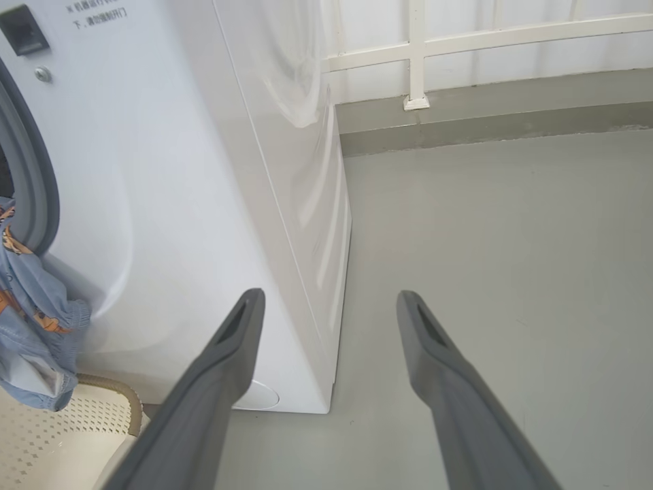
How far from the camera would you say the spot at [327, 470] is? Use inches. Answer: 14.8
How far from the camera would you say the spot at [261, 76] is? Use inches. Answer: 9.3
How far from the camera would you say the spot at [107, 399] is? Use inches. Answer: 15.1
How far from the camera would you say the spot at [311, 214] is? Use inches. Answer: 14.3
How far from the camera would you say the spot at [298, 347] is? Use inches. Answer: 12.1
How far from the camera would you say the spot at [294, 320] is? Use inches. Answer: 11.4
